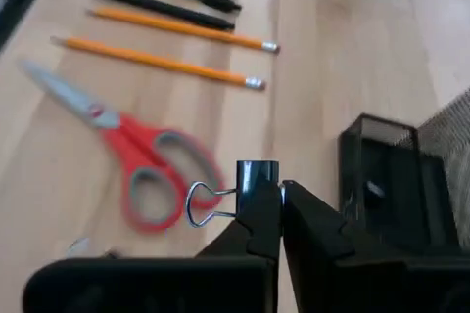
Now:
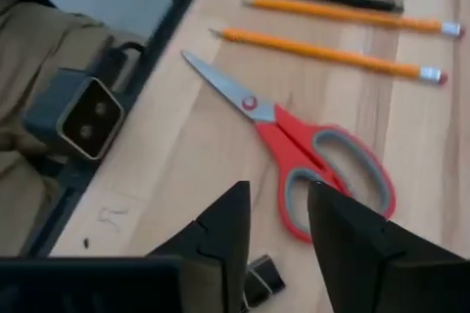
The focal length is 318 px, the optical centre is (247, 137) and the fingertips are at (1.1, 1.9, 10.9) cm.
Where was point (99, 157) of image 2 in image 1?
out of view
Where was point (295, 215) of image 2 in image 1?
[139, 209]
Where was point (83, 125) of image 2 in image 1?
out of view
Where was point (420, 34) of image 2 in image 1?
[248, 48]
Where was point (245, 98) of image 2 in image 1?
[90, 105]
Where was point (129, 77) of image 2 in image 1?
out of view
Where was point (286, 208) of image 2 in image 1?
[132, 205]
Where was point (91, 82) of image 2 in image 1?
out of view
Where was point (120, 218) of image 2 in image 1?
out of view
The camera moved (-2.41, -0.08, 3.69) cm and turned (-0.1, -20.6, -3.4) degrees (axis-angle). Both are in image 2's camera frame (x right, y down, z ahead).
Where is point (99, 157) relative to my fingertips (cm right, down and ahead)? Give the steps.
Match in image 1: out of view, so can't triangulate
Depth by eye ≈ 21.0 cm
Right of the camera = (x - centre x) * depth / focal length = (99 - 247) * 21.0 / 318 = -9.8 cm
Down from the camera = (y - centre y) * depth / focal length = (157 - 137) * 21.0 / 318 = 1.3 cm
From the fingertips = (right, down, depth) - fingertips = (-9.8, 1.3, 21.0) - (1.1, 1.9, 10.9) = (-10.9, -0.6, 10.1) cm
Between the fingers? no
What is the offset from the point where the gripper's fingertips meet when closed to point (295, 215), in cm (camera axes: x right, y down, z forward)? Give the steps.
Match in image 1: (139, 209)
Lens distortion: small
Without the rotation = (139, 209) rotated by (0.1, 20.6, 3.4) degrees = (253, 202)
Shift in x = 253 - 295 = -42 px
Pixels from centre = 253 - 247 = 6 px
Depth = (focal length * move right - pixels from centre * move ahead) / shift = (318 * (-2.41) - 6 * 3.69) / (-42) = (-766.38 - 22.14) / (-42) = -788.52 / (-42) = 18.8 cm
Right of the camera = (x - centre x) * depth / focal length = (295 - 247) * 18.8 / 318 = 2.8 cm
Down from the camera = (y - centre y) * depth / focal length = (215 - 137) * 18.8 / 318 = 4.6 cm
From the fingertips = (right, down, depth) - fingertips = (2.8, 4.6, 18.8) - (1.1, 1.9, 10.9) = (1.7, 2.7, 7.9) cm
Between the fingers? no
